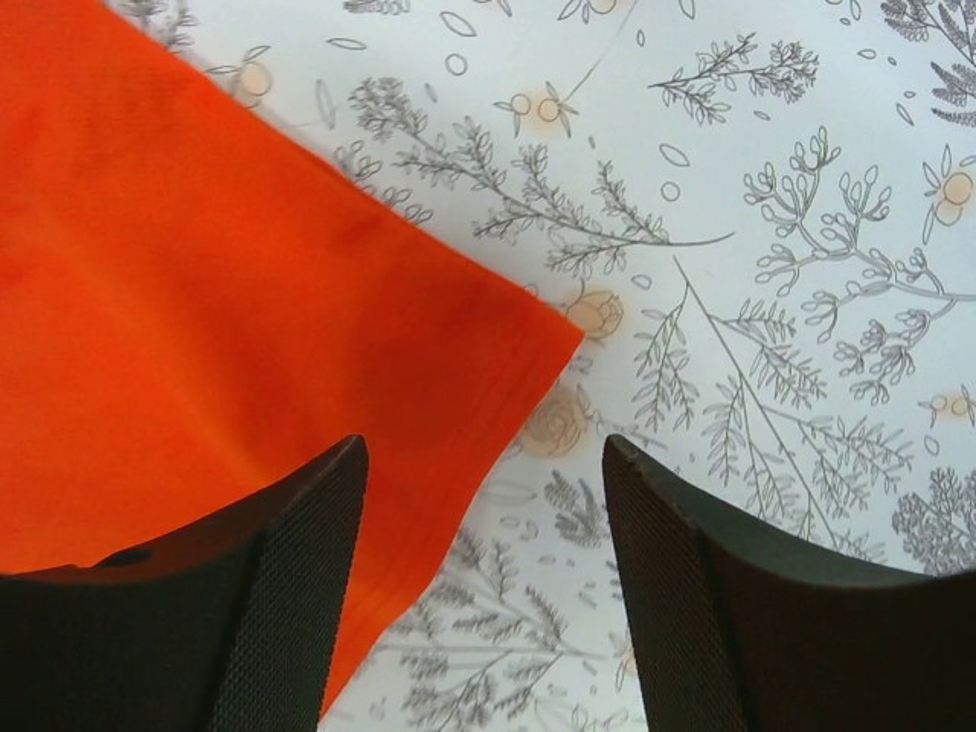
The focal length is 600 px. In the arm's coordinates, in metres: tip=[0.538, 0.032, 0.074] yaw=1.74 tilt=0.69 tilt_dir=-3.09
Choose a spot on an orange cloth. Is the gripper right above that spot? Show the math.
Orange cloth: at (218, 311)
Spot straight below the gripper: (468, 396)
Offset right in the picture ≈ -0.080 m
Offset up in the picture ≈ 0.030 m
Picture right, in the arm's axes = (cos(yaw), sin(yaw)) = (cos(1.74), sin(1.74)) = (-0.168, 0.986)
Picture up, in the arm's axes = (-sin(yaw), cos(yaw)) = (-0.986, -0.168)
Move = offset right × picture right + offset up × picture up = -0.080 × (-0.168, 0.986) + 0.030 × (-0.986, -0.168) = (-0.016, -0.084) m
Target = tip + move = (0.538, 0.032) + (-0.016, -0.084) = (0.522, -0.052) m
Length of the move = √((-0.016)² + (-0.084)²) = 0.086 m
Lined up (within 0.02 m)? 0.086 ≥ 0.02, so no
